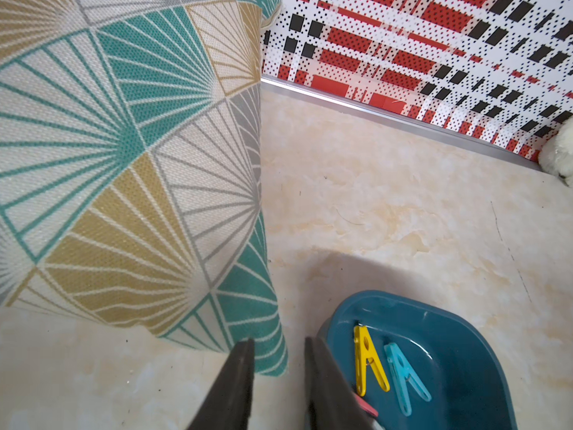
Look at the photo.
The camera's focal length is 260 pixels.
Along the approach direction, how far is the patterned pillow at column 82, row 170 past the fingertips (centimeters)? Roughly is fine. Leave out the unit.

5

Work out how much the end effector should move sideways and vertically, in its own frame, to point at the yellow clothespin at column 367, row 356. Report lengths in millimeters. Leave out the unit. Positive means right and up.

[92, -160]

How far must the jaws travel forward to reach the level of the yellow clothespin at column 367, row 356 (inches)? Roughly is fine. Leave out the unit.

4

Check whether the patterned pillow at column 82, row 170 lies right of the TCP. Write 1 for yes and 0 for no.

0

